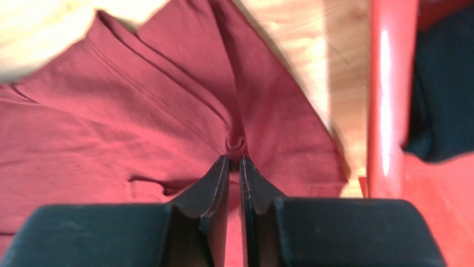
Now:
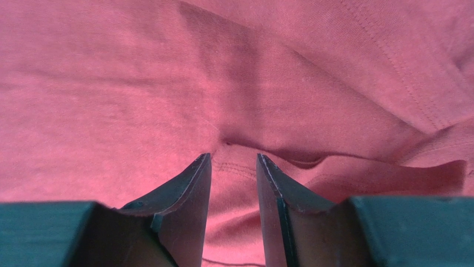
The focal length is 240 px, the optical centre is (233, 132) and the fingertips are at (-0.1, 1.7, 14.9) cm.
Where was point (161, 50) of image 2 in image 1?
[80, 130]
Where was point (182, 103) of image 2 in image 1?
[102, 158]
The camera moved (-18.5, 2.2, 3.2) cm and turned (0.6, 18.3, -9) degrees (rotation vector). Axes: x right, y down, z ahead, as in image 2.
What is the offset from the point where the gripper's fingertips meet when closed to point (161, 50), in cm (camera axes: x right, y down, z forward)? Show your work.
In image 1: (80, 130)
Lens distortion: small
Without the rotation = (80, 130) rotated by (-0.6, -18.3, 9) degrees = (-58, 93)
Shift in x = -58 - 161 = -219 px
Pixels from centre = -58 - 233 = -291 px
Depth = (focal length × move right - pixels from centre × move ahead) / shift = (240 × (-18.5) - (-291) × 3.2) / (-219) = (-4440 - (-931.2)) / (-219) = -3508.8 / (-219) = 16.0 cm
Right of the camera = (x - centre x) × depth / focal length = (161 - 233) × 16.0 / 240 = -4.8 cm
Down from the camera = (y - centre y) × depth / focal length = (50 - 132) × 16.0 / 240 = -5.5 cm
From the fingertips = (right, down, depth) - fingertips = (-4.8, -5.5, 16.0) - (-0.1, 1.7, 14.9) = (-4.7, -7.2, 1.1) cm
Between the fingers? no
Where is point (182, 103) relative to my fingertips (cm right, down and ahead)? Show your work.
In image 1: (102, 158)
Lens distortion: small
Without the rotation = (102, 158) rotated by (-0.6, -18.3, 9) degrees = (-27, 134)
Shift in x = -27 - 182 = -209 px
Pixels from centre = -27 - 233 = -260 px
Depth = (focal length × move right - pixels from centre × move ahead) / shift = (240 × (-18.5) - (-260) × 3.2) / (-209) = (-4440 - (-832)) / (-209) = -3608 / (-209) = 17.3 cm
Right of the camera = (x - centre x) × depth / focal length = (182 - 233) × 17.3 / 240 = -3.7 cm
Down from the camera = (y - centre y) × depth / focal length = (103 - 132) × 17.3 / 240 = -2.1 cm
From the fingertips = (right, down, depth) - fingertips = (-3.7, -2.1, 17.3) - (-0.1, 1.7, 14.9) = (-3.6, -3.8, 2.4) cm
Between the fingers? no
